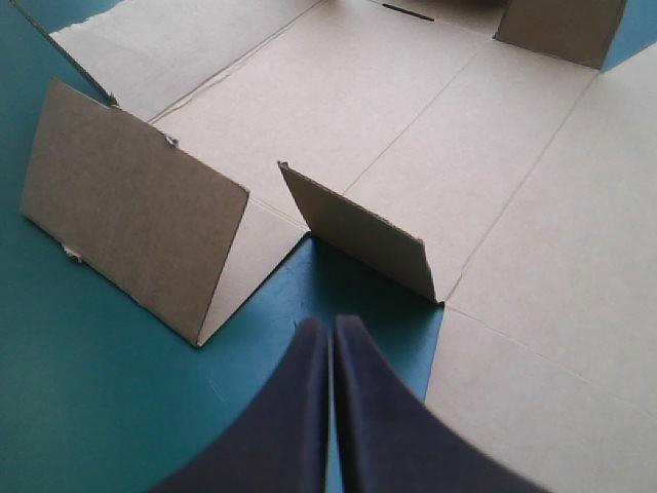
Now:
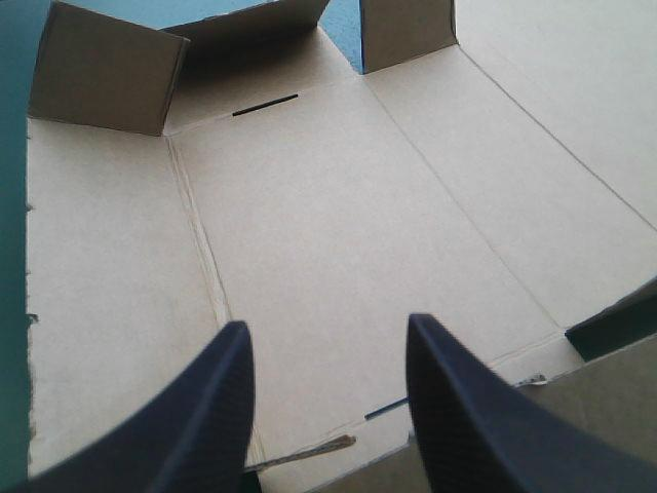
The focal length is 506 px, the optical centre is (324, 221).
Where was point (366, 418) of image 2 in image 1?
hidden
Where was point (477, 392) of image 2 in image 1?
on the gripper
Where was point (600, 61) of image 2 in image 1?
out of view
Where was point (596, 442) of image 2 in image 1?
on the gripper
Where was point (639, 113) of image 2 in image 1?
out of view
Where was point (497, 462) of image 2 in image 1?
on the gripper
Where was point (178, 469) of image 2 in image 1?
on the gripper
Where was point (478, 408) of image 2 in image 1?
on the gripper
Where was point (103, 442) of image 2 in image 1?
on the gripper
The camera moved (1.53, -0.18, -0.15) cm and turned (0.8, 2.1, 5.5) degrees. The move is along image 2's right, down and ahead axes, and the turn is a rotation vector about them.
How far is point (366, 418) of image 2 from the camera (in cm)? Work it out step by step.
Match in image 1: hidden, so can't triangulate
Depth ≈ 27.2 cm
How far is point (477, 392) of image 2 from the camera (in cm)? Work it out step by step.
Match in image 1: it moves with the camera, so can't triangulate
Depth ≈ 8.2 cm
